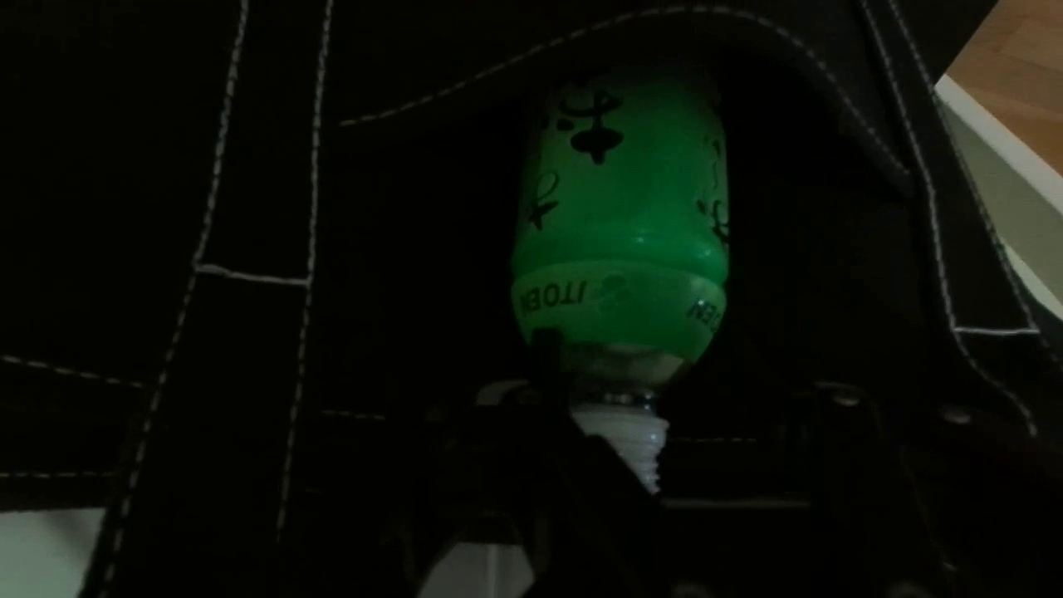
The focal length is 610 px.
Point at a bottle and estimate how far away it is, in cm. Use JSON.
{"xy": [621, 214], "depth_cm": 14.6}
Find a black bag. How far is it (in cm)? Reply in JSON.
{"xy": [260, 337], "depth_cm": 13.3}
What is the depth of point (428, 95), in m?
0.165
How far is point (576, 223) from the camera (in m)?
0.149
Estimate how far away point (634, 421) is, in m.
0.147
